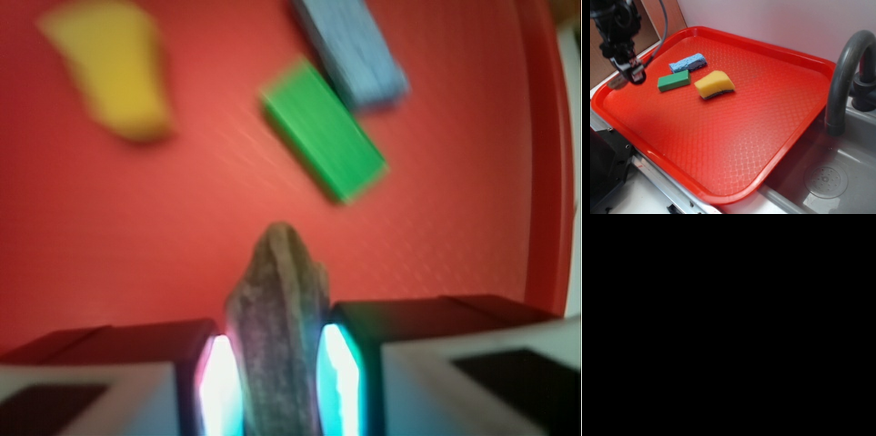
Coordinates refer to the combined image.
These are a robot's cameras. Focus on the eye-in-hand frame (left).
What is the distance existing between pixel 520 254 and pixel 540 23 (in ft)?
0.438

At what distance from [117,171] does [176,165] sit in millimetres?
29

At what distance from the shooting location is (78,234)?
5.74 inches

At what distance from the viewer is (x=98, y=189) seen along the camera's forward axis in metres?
0.145

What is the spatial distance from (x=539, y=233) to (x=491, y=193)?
37mm

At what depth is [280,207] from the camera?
0.150 metres

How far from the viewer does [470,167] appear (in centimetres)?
15.5

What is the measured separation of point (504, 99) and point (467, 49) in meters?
0.034

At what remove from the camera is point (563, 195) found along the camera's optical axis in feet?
0.483

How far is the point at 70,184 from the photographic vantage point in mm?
144

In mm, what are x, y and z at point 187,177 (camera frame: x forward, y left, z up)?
(147, 44, 22)

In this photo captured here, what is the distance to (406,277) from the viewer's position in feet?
0.511

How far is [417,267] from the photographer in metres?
0.156

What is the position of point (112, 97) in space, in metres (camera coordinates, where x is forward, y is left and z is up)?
(0.119, 0.067, 0.051)

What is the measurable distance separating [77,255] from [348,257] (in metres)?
0.138

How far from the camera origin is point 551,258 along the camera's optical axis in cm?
15.1

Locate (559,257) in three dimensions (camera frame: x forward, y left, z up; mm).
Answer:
(149, -154, -19)

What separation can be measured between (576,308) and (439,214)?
12.1 centimetres
